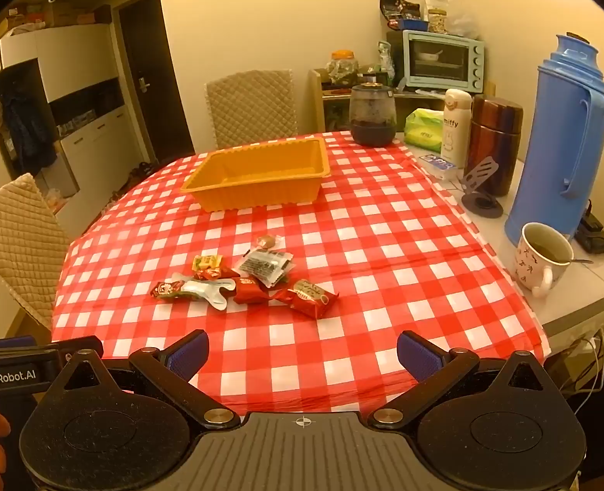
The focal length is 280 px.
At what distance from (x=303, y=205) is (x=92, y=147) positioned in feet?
8.446

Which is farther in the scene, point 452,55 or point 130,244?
point 452,55

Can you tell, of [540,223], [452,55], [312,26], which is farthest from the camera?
[312,26]

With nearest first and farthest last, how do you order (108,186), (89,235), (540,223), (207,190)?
(540,223) → (207,190) → (89,235) → (108,186)

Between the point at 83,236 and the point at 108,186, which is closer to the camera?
the point at 83,236

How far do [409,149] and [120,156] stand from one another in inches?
114.15

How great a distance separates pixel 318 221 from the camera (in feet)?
1.563

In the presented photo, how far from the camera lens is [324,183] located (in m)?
0.571

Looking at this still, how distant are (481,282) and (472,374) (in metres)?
0.321

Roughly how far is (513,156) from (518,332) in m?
0.366

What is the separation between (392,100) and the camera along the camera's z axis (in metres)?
0.646

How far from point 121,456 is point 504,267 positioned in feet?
1.479

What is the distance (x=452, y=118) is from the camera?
0.532m

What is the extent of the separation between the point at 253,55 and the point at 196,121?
0.500 metres

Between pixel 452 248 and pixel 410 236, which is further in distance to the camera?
pixel 410 236

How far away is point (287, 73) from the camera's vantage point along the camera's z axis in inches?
47.12

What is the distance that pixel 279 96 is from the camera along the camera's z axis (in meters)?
1.254

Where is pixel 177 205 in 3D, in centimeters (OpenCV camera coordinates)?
(-27.0, -9.1, 58.6)

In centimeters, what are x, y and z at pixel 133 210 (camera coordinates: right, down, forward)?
(-40.1, -8.8, 60.6)

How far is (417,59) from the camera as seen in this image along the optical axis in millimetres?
1073

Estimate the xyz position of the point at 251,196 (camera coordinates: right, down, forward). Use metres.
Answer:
(-0.090, -0.088, 0.506)

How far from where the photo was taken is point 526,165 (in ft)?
1.107

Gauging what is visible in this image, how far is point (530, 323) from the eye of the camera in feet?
0.863
